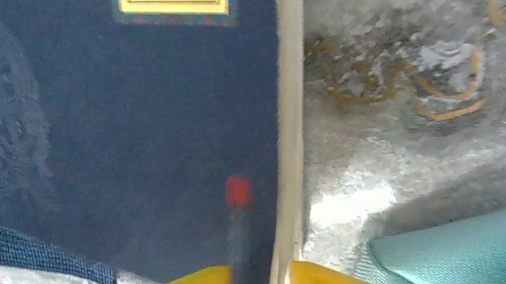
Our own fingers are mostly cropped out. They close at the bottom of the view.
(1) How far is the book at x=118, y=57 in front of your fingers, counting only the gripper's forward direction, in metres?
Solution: 0.036 metres
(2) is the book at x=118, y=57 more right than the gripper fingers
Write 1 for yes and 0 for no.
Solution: 0
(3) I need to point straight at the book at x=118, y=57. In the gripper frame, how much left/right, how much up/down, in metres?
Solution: left by 0.039 metres, then up by 0.045 metres
